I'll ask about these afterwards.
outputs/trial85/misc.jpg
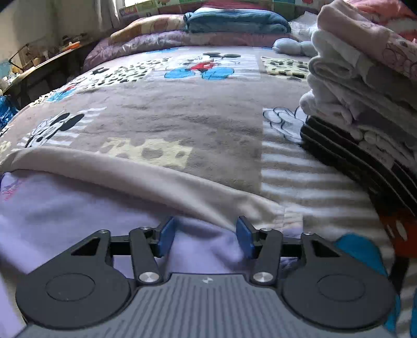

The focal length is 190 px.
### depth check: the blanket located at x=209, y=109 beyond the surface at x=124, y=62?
No

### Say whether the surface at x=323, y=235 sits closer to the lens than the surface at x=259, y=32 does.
Yes

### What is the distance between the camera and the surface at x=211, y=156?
20.7 cm

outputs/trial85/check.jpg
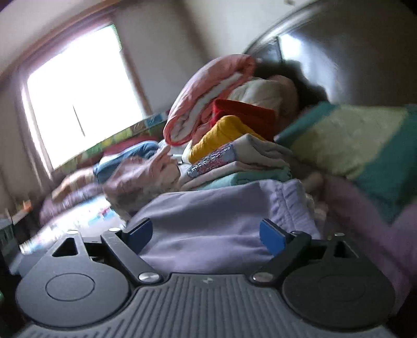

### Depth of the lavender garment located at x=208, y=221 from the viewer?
19.7 cm

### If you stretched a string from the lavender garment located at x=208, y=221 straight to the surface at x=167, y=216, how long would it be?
5.3 cm

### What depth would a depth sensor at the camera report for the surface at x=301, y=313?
3.7 cm

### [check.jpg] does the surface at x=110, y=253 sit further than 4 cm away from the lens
Yes

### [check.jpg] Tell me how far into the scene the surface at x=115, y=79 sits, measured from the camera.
167.1 cm

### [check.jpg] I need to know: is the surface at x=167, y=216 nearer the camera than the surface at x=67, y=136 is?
Yes

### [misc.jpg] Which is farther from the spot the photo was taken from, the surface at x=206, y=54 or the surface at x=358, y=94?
The surface at x=206, y=54

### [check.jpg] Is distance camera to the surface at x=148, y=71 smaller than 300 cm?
Yes

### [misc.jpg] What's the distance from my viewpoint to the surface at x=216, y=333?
3.5 cm

